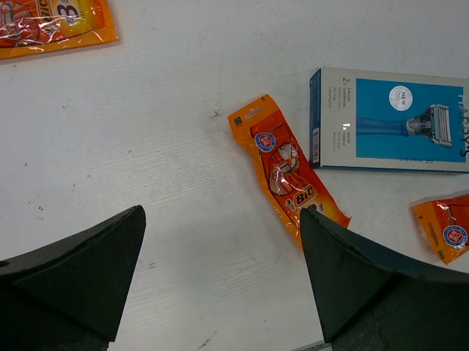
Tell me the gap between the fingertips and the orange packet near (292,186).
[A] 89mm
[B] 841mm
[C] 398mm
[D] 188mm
D
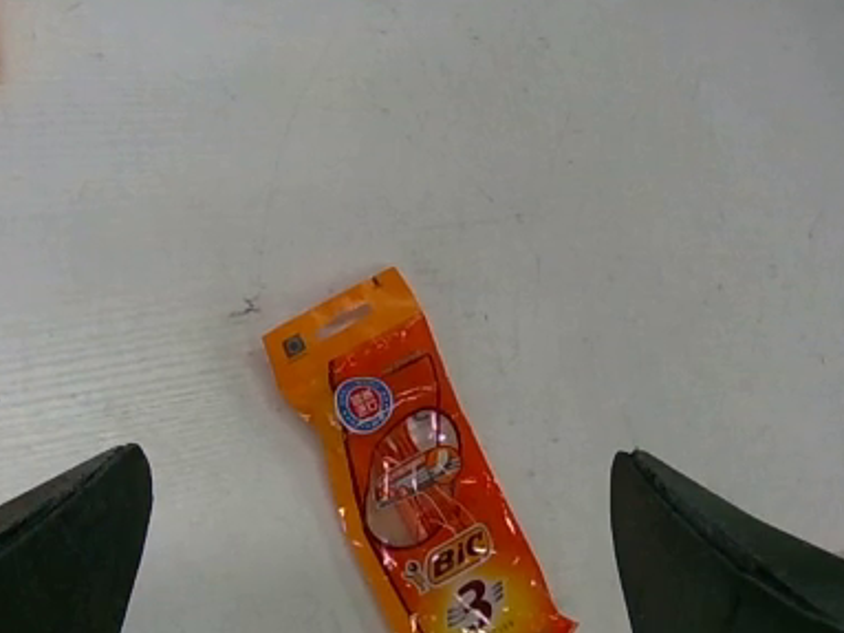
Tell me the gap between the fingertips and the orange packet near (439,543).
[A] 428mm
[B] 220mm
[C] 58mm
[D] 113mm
B
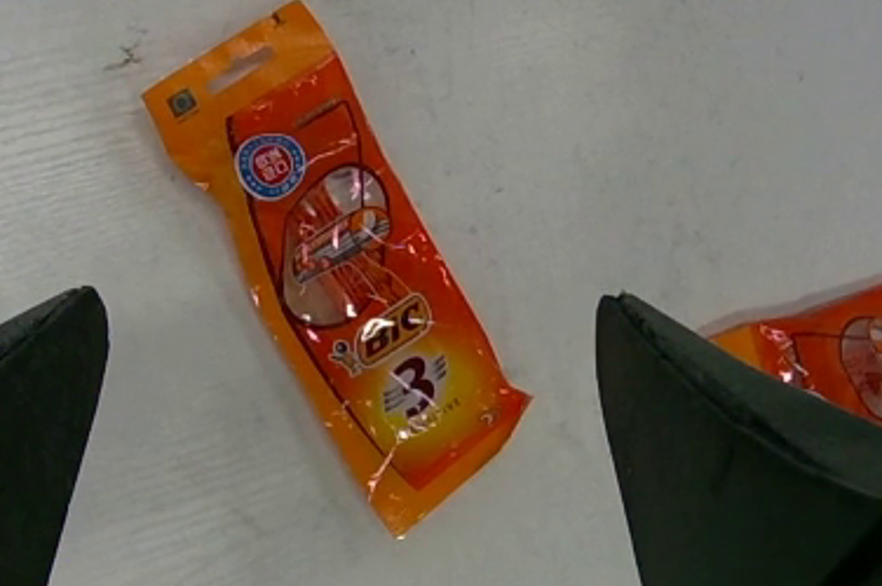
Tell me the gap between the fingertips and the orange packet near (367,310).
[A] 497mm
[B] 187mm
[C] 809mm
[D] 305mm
B
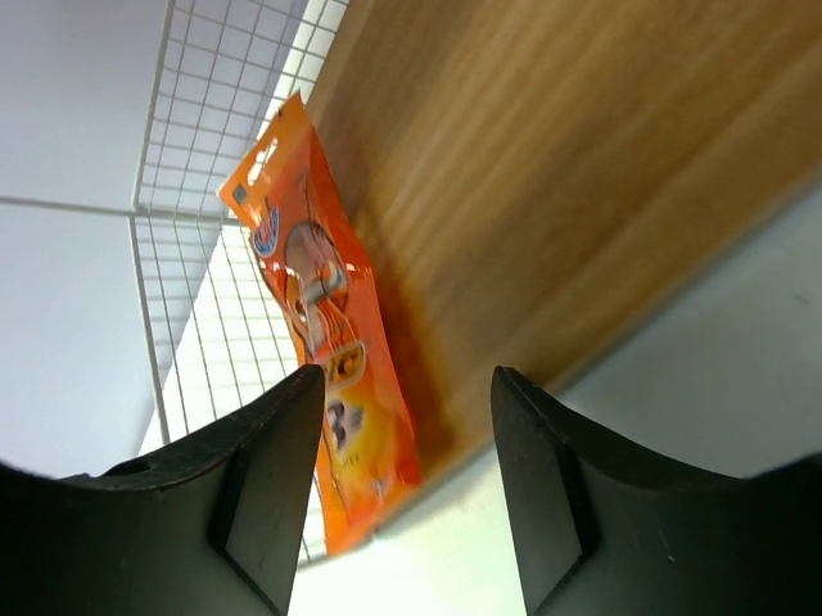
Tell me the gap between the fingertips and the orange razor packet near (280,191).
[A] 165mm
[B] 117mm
B
